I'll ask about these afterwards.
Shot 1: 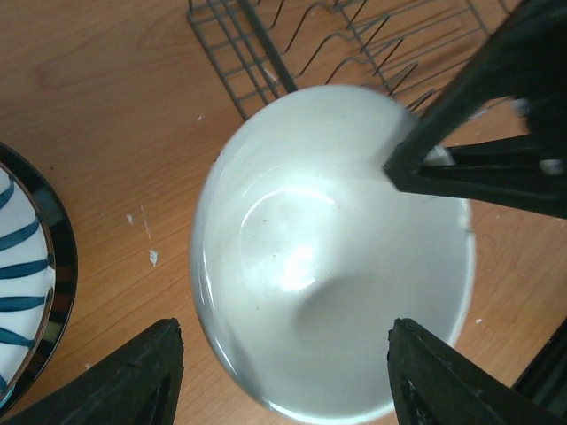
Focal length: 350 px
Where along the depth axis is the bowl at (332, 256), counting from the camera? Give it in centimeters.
about 17.0 centimeters

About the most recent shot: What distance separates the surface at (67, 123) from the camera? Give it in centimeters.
about 29.2 centimeters

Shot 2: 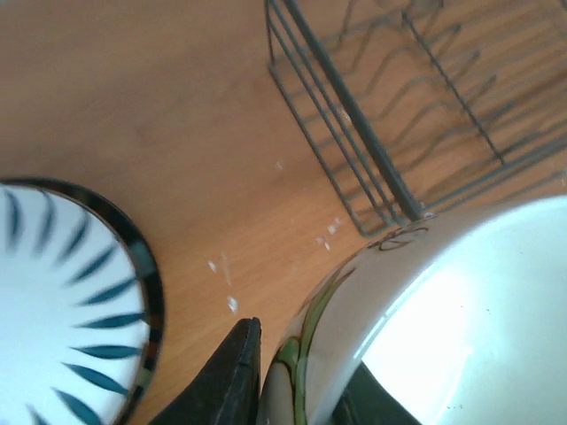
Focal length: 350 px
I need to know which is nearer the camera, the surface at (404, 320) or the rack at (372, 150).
the surface at (404, 320)

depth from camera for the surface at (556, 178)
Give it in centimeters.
about 37.5 centimeters

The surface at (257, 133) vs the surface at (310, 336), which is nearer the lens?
the surface at (310, 336)

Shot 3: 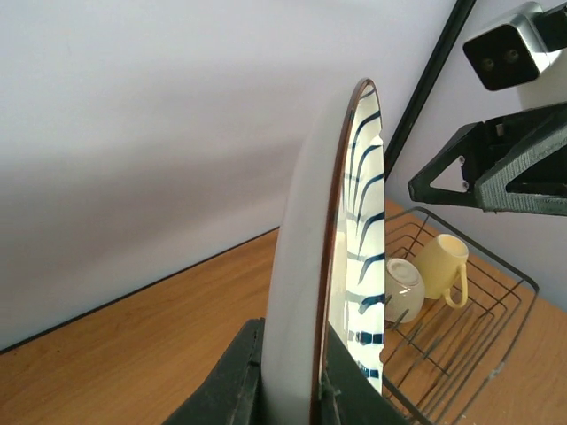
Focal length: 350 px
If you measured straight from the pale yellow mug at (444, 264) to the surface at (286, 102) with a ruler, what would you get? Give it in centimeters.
about 37.9 centimeters

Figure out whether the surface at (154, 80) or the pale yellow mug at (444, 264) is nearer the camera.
the surface at (154, 80)

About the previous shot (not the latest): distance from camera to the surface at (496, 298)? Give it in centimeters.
about 11.1 centimeters

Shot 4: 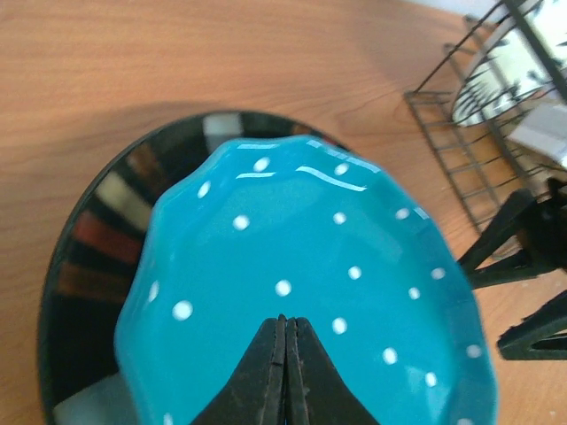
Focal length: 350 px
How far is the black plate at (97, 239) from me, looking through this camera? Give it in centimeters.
about 13.4 centimeters

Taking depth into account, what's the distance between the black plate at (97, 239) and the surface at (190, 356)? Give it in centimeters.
about 5.9 centimeters

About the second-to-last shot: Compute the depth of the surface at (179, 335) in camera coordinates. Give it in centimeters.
about 47.6 centimeters

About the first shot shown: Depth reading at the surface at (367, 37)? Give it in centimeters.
about 41.5 centimeters

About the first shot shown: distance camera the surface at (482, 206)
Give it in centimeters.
about 41.9 centimeters

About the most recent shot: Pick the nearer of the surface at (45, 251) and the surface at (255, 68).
the surface at (45, 251)

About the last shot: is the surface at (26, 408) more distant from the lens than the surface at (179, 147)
no

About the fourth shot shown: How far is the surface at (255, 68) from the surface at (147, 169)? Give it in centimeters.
about 16.2 centimeters

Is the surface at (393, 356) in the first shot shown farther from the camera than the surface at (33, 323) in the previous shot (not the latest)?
no

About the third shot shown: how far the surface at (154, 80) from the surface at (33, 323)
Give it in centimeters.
about 33.0 centimeters

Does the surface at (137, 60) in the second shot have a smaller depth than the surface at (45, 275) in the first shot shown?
no

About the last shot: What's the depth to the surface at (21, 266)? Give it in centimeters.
about 14.8 centimeters

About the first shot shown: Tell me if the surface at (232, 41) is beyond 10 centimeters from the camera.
yes

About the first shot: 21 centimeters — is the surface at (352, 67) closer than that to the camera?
no

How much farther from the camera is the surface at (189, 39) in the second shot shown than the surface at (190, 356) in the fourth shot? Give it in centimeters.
22.5 centimeters

